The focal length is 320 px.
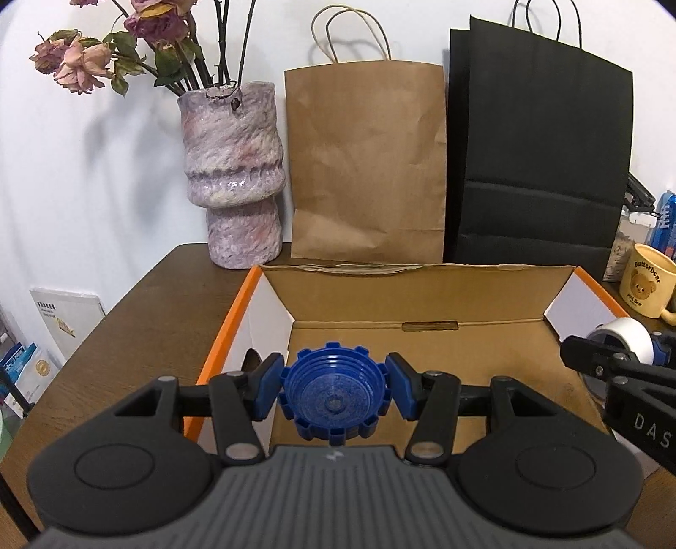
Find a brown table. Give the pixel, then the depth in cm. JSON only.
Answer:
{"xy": [169, 304], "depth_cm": 35.2}

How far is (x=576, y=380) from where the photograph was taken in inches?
8.79

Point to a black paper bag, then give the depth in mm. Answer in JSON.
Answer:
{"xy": [537, 161], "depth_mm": 297}

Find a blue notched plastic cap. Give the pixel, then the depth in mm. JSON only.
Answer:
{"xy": [334, 397], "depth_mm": 134}

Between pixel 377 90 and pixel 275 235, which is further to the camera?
pixel 275 235

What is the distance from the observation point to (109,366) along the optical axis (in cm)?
25.5

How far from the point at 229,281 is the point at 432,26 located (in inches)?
17.87

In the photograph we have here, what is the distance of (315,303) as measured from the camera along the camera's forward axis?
29.7 cm

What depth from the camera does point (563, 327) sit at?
0.266 metres

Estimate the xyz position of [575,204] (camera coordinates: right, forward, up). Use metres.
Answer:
(0.307, 0.310, 0.100)

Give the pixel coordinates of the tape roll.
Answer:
(625, 342)

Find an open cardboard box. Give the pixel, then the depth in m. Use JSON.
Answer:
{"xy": [423, 287], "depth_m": 0.286}

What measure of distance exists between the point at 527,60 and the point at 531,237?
0.223m

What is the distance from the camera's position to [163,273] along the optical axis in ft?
1.368

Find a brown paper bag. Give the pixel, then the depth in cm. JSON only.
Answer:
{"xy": [368, 165], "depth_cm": 37.2}

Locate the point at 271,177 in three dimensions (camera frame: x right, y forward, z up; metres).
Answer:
(-0.079, 0.371, 0.130)

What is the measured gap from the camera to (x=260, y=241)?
0.411 meters

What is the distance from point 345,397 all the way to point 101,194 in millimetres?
653

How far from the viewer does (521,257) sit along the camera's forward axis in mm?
356

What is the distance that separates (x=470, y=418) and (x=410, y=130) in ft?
1.049

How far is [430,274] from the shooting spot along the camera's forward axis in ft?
0.912

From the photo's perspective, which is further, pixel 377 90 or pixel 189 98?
pixel 377 90

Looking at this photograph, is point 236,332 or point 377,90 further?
point 377,90
